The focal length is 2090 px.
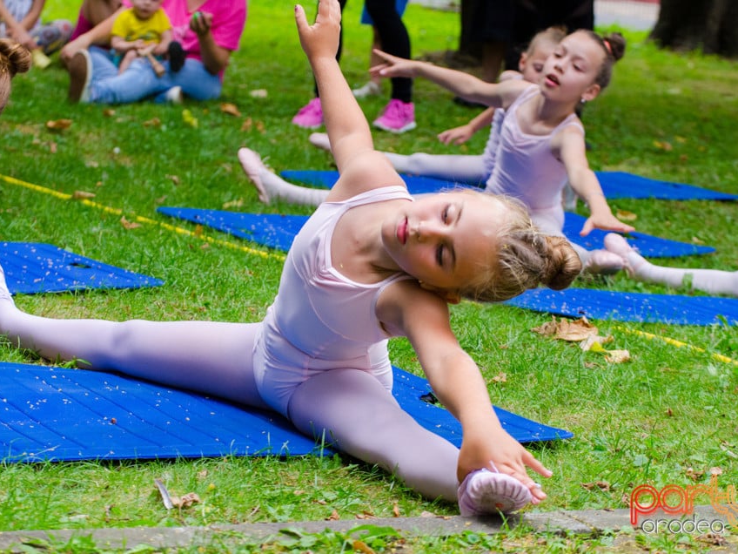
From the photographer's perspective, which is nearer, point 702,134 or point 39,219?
point 39,219

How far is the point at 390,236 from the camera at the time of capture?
211 inches

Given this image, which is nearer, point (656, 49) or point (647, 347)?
point (647, 347)

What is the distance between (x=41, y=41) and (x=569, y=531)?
16.6 meters

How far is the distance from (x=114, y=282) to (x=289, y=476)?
3327mm

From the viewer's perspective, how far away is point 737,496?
548cm

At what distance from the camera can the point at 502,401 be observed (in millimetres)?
7061

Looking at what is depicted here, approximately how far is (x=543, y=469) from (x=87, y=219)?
20.5 feet

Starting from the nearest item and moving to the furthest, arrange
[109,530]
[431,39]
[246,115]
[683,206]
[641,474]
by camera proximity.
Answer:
[109,530] < [641,474] < [683,206] < [246,115] < [431,39]

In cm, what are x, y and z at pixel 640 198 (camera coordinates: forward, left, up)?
(1478, -192, 56)

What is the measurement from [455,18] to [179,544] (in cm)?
3894

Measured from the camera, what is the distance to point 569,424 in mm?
6711

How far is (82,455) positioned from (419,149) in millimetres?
10980

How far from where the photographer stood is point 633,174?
54.2 feet

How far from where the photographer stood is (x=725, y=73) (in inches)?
1228

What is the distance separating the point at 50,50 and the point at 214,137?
6.12m

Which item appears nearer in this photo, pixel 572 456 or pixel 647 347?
pixel 572 456

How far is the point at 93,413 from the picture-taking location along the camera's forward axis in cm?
600

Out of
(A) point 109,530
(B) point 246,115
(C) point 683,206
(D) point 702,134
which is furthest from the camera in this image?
(D) point 702,134

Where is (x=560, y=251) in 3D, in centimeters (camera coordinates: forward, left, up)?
(544, -50, 7)

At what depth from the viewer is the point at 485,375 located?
24.6ft

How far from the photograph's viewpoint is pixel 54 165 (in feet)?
42.4

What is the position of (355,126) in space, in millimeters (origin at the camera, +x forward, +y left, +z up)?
(6402, 41, 460)
